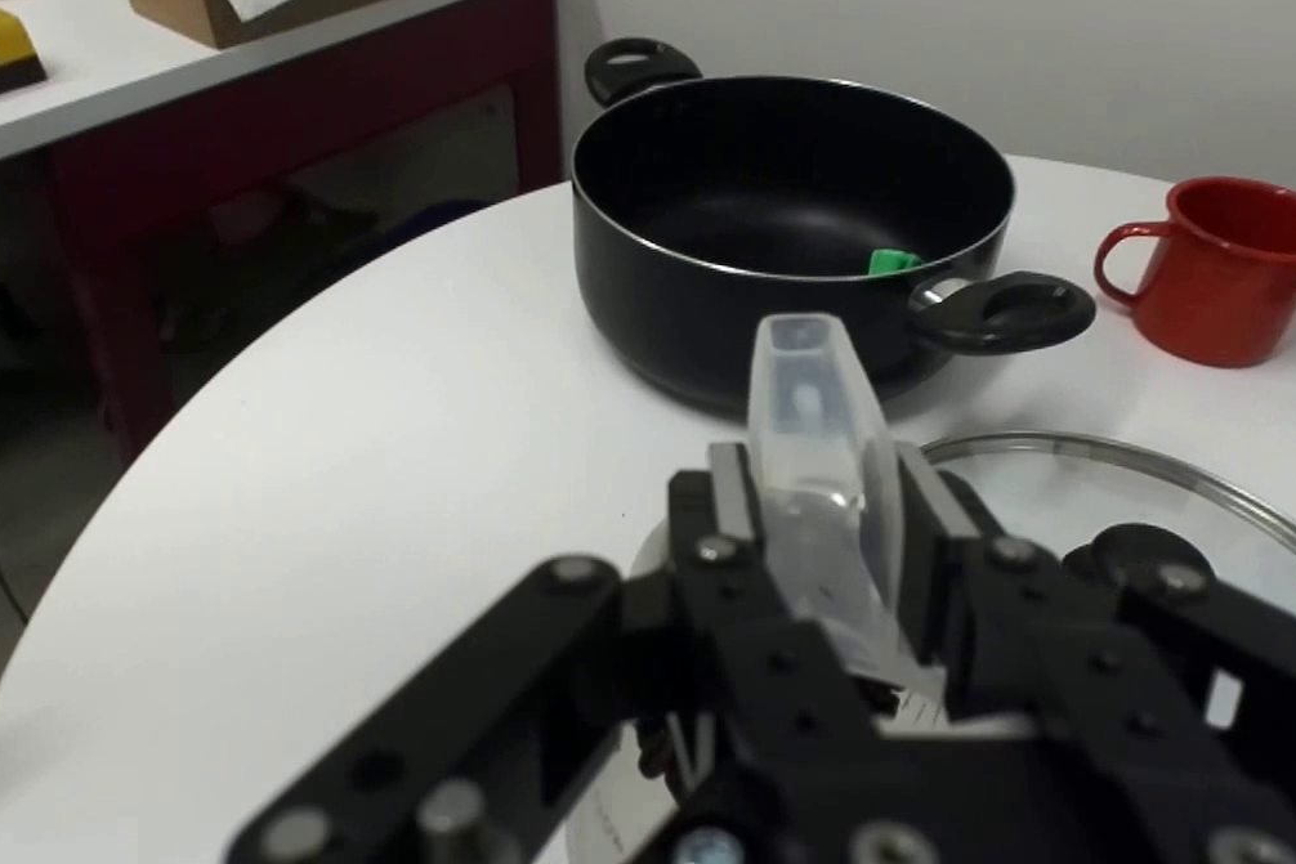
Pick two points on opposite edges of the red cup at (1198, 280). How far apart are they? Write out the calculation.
Actual size ≈ 12.0 cm
Edges: (1154, 344), (1266, 183)
Size in the image = √((1266 − 1154)² + (344 − 183)²) = 196 px
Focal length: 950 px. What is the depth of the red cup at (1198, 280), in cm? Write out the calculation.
Distance = focal length × actual size / size in the image = 950 × 12.0 / 196 = 58.2 cm
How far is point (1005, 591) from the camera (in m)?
0.121
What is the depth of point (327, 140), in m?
1.016
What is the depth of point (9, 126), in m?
0.761
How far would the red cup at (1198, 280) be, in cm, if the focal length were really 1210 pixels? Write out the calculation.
Distance = focal length × actual size / size in the image = 1210 × 12.0 / 196 = 74.1 cm
